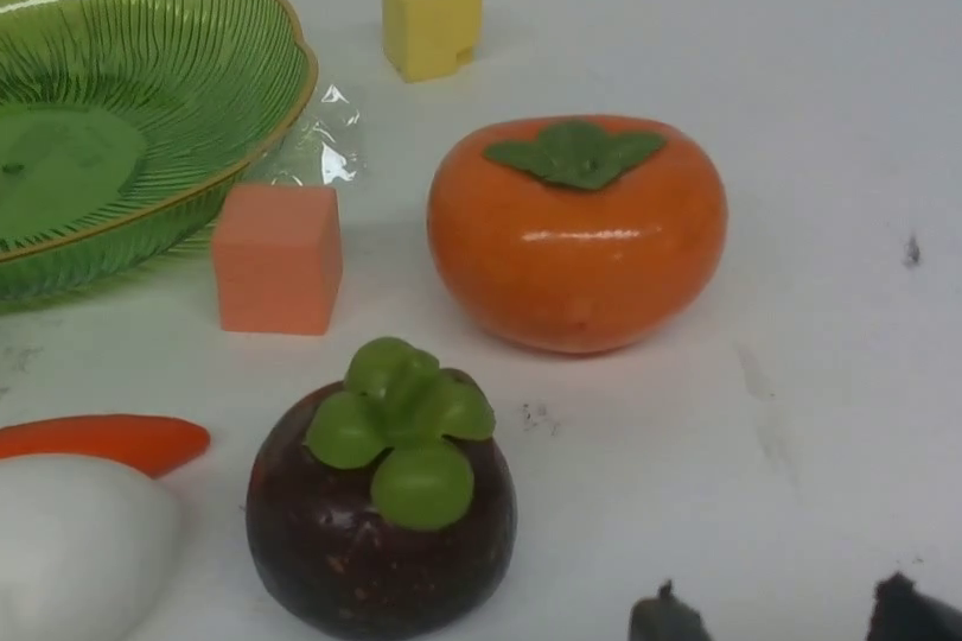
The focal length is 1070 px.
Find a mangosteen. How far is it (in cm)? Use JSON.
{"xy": [378, 502], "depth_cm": 22.4}
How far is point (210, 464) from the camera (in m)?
0.304
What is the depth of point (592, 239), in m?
0.291
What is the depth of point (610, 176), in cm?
29.7
